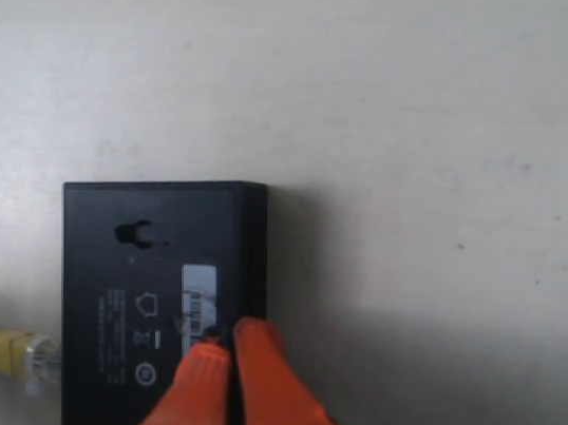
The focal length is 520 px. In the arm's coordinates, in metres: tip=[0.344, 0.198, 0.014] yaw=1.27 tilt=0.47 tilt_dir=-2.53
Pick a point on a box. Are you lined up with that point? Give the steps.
Box: pixel (135, 312)
Where the gripper would land: (268, 342)
Offset right in the image: about -0.026 m
Offset up in the image: about 0.011 m
Image right, in the arm's axes = (cos(yaw), sin(yaw)) = (cos(1.27), sin(1.27)) = (0.296, 0.955)
Image up, in the arm's axes = (-sin(yaw), cos(yaw)) = (-0.955, 0.296)
Move = offset right * image right + offset up * image up = -0.026 * (0.296, 0.955) + 0.011 * (-0.955, 0.296) = (-0.018, -0.022) m
Goal = tip + move = (0.344, 0.198) + (-0.018, -0.022) = (0.326, 0.176) m
Length of the move = sqrt((-0.018)^2 + (-0.022)^2) = 0.028 m
Lined up (within 0.02 m)? 0.028 >= 0.02, so no
